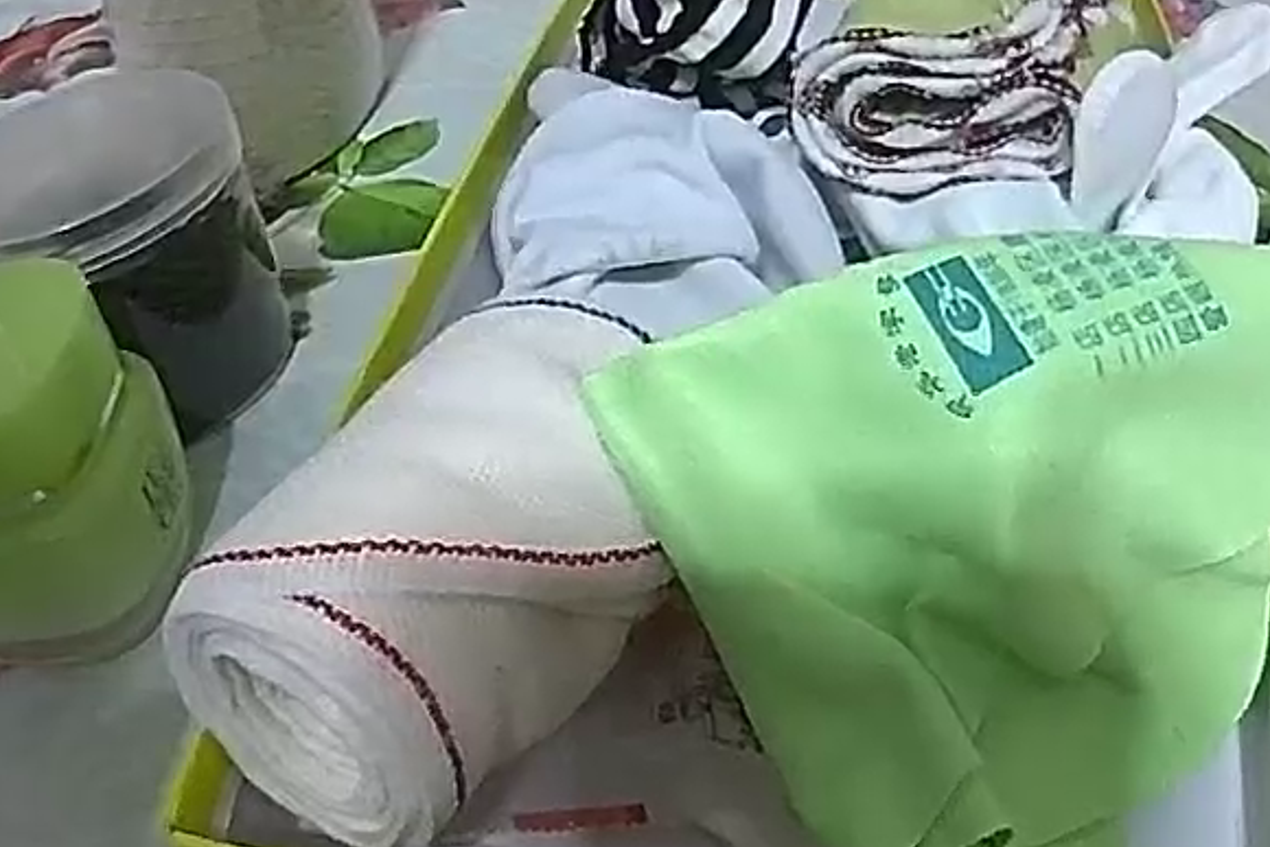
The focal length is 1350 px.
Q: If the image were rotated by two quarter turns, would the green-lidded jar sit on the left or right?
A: Right.
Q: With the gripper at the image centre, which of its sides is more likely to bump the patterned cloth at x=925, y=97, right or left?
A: Right.
